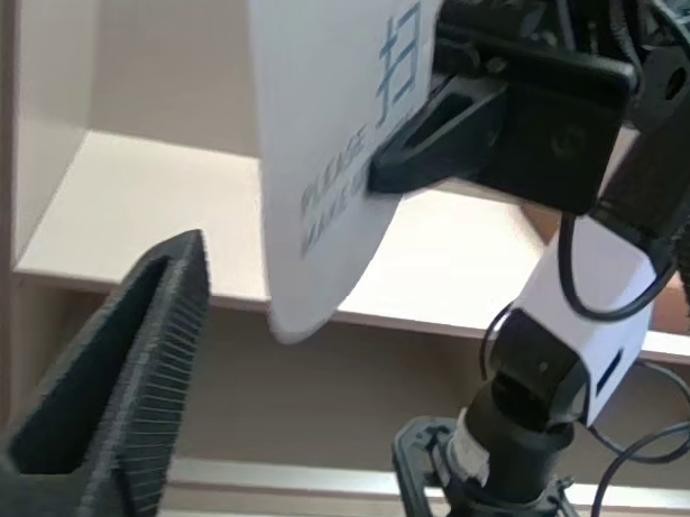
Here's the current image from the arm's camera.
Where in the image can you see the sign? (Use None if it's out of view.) (x=334, y=91)
